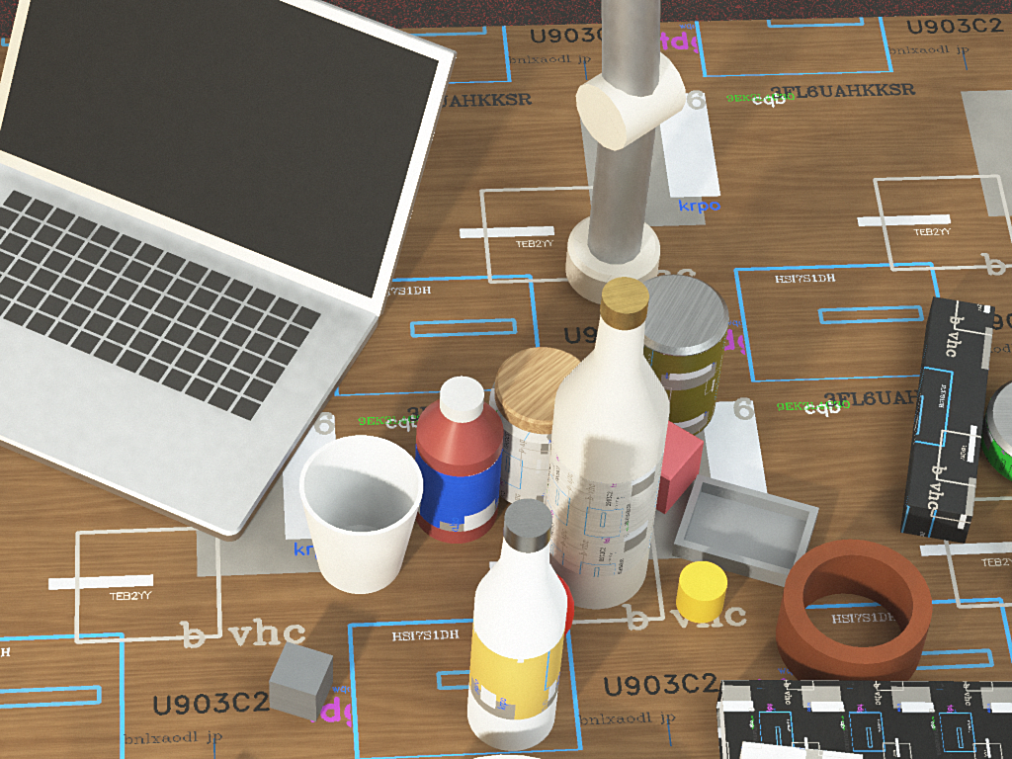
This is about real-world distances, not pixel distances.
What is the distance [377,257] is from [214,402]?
0.164m

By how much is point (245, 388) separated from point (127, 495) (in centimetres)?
12.3

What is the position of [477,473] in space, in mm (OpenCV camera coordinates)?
(-19, 65, 2168)

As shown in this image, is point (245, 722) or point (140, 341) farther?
point (140, 341)

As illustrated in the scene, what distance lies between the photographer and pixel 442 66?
2270mm

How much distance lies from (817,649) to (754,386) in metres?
0.266

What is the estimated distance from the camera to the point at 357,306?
234.2cm

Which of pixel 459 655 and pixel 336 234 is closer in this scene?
pixel 459 655

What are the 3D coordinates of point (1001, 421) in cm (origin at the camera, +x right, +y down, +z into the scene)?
(35.8, 3.0, 227.5)

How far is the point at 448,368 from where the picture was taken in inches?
91.58

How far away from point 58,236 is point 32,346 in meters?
0.105

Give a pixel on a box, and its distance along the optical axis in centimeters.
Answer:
(948,420), 227.3 centimeters

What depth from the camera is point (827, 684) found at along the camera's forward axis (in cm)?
213.1

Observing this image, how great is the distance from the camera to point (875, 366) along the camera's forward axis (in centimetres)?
234.6

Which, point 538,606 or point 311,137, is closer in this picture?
point 538,606

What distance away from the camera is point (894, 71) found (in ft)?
8.306

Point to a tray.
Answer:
(744, 530)

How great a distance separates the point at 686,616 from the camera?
2.198 metres

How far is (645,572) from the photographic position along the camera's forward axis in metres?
2.214
